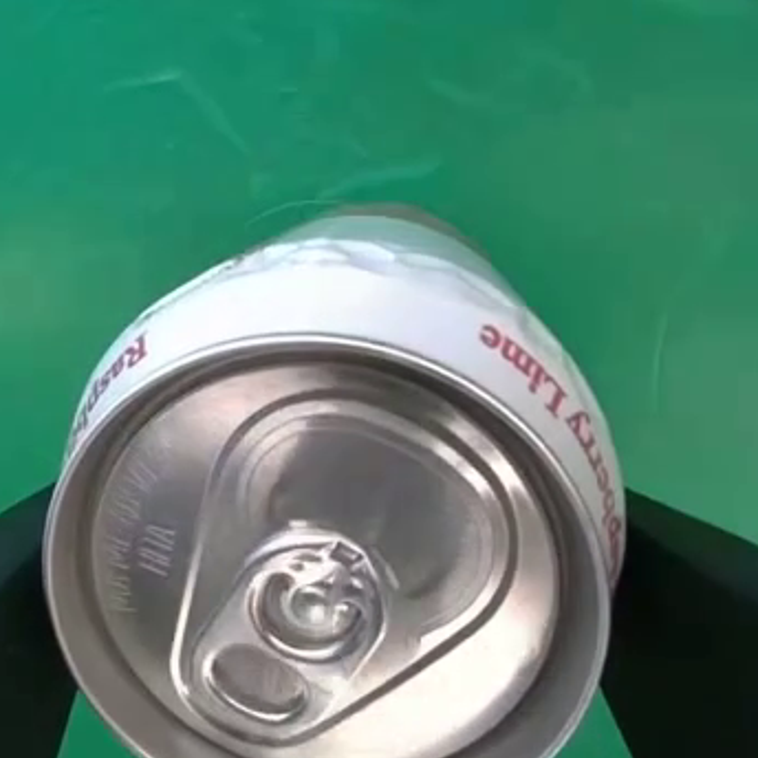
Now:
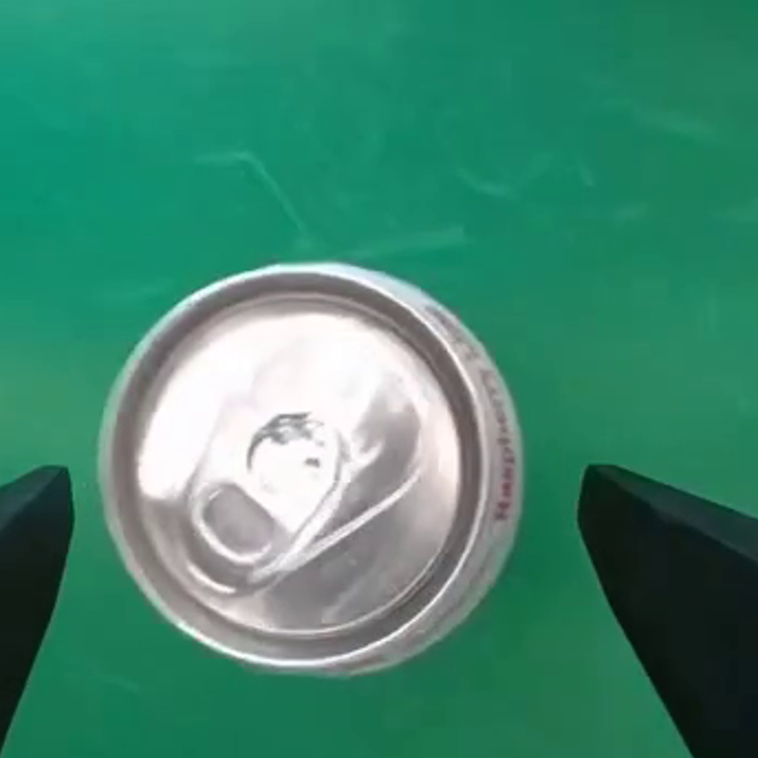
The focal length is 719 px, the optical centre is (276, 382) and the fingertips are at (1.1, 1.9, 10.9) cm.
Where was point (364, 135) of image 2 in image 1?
[317, 42]
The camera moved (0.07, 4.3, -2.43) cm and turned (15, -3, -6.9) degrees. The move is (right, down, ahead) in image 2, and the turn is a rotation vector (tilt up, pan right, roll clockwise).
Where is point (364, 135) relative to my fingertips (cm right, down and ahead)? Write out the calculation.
In image 1: (317, 42)
Lens distortion: small
Without the rotation = (317, 42) rotated by (-15, 3, 6.9) degrees = (377, 258)
Parallax in y = 258 - 135 = 123 px
Pixels from centre = 258 - 382 = -124 px
Depth = (focal length · move down - pixels from centre · move ahead) / parallax = (719 · 4.3 - (-124) · (-2.43)) / 123 = (3091.7 - 301.32) / 123 = 2790.38 / 123 = 22.7 cm
Right of the camera = (x - centre x) · depth / focal length = (364 - 276) · 22.7 / 719 = 2.8 cm
Down from the camera = (y - centre y) · depth / focal length = (135 - 382) · 22.7 / 719 = -7.8 cm
From the fingertips = (right, down, depth) - fingertips = (2.8, -7.8, 22.7) - (1.1, 1.9, 10.9) = (1.7, -9.7, 11.8) cm
Between the fingers? no
